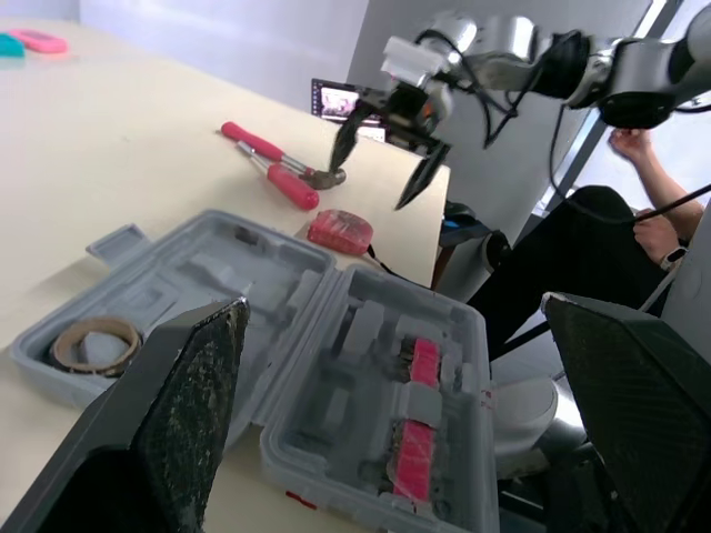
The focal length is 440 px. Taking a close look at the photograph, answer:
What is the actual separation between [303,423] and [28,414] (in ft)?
0.418

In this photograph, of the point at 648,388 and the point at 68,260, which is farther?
the point at 68,260

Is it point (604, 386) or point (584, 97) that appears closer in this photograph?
point (604, 386)

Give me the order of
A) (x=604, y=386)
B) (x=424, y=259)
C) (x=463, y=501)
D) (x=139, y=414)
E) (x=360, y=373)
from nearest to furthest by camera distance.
(x=139, y=414) < (x=604, y=386) < (x=463, y=501) < (x=360, y=373) < (x=424, y=259)

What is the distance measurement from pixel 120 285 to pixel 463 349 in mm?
234

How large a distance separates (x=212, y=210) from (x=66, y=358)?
0.180 metres

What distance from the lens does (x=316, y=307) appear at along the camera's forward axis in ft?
1.009

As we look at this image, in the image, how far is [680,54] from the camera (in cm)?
36.6

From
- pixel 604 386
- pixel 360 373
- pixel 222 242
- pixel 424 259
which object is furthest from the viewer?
pixel 424 259

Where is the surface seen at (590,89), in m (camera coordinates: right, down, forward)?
(0.226, -0.176, 0.421)

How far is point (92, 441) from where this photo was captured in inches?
2.17

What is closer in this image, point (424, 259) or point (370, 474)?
point (370, 474)

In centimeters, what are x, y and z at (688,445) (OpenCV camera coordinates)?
(4.6, 2.5, 6.1)

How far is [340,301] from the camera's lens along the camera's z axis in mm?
325

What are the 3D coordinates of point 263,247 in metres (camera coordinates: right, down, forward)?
(-0.078, -0.018, 0.357)

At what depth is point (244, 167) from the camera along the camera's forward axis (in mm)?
507

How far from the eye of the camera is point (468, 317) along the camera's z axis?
0.346 metres

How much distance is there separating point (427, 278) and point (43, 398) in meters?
0.310

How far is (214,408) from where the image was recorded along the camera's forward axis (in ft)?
0.261

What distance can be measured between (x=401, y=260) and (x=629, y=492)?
36.6 centimetres

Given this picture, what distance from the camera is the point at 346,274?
35.3 cm

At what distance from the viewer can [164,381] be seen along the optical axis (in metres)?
0.062

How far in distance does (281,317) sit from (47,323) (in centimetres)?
12.7
